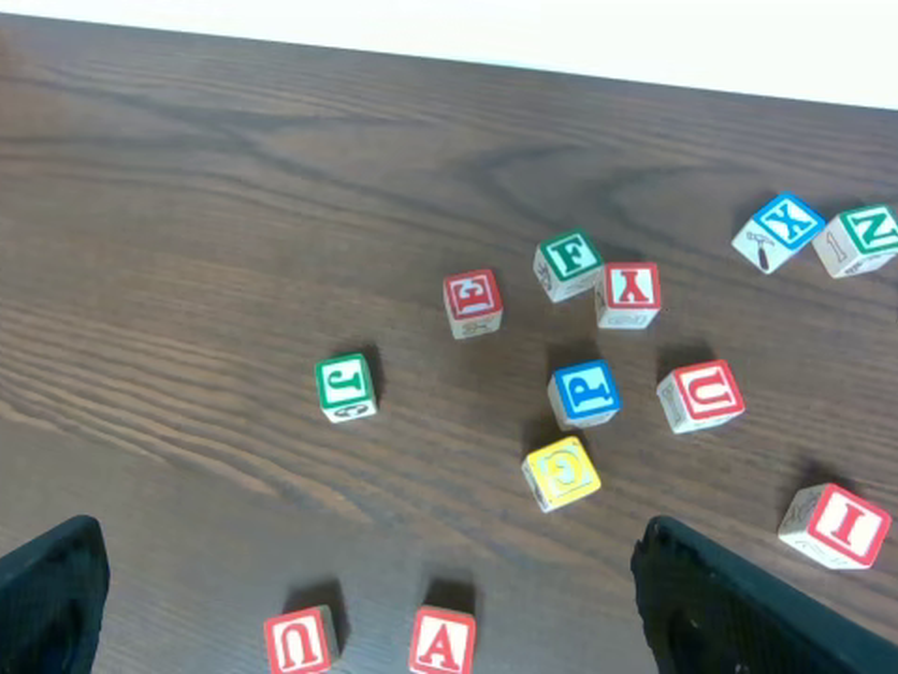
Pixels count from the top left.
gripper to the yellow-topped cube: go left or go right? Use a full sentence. Aligning the TCP with the yellow-topped cube requires a shift to the right.
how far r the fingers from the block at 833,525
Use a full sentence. From the fingertips, the distance to the block at 833,525 comes to 31.3 centimeters.
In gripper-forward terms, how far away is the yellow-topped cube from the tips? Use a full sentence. For the fingertips to be even with the yellow-topped cube, the arm must advance 19.0 centimeters.
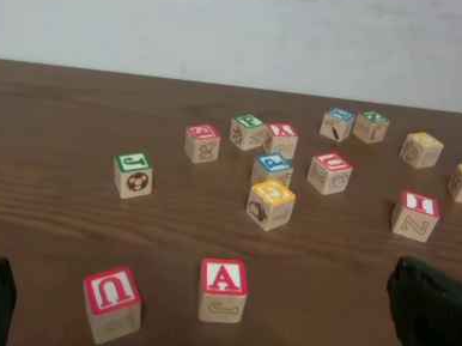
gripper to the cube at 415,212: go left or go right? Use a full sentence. Aligning the TCP with the cube at 415,212 requires a shift to the right.
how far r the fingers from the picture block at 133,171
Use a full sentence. From the fingertips, the distance to the picture block at 133,171 comes to 26.8 centimeters.
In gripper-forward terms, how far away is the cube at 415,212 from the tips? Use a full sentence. For the fingertips to be even with the cube at 415,212, the arm must advance 21.1 centimeters.
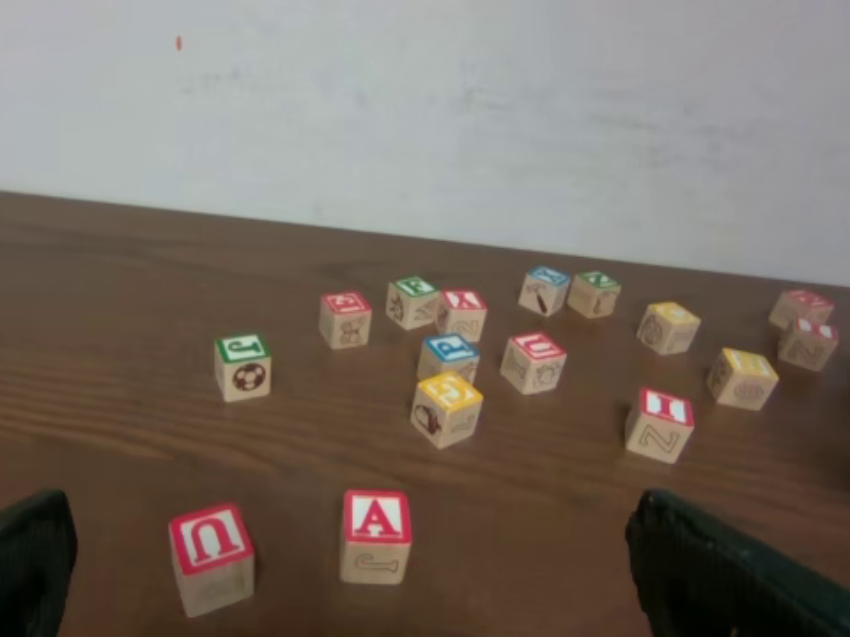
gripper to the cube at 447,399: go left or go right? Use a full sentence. Aligning the TCP with the cube at 447,399 requires a shift to the right.
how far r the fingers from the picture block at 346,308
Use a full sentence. From the fingertips, the distance to the picture block at 346,308 comes to 32.7 centimeters.
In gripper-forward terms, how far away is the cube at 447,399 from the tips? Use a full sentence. For the fingertips to be even with the cube at 447,399, the arm must advance 21.7 centimeters.
